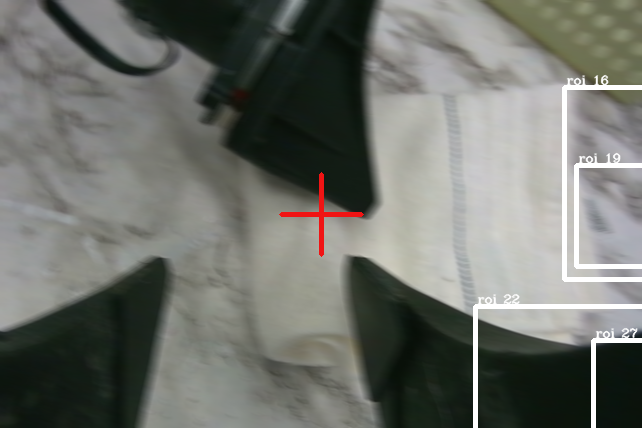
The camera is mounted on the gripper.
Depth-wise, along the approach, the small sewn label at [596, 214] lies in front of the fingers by 3.2 inches.
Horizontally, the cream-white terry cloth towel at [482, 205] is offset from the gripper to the right.
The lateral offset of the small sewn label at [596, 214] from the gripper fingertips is 8.8 inches to the right.
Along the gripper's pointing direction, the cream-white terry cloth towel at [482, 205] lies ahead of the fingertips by 2.8 inches.
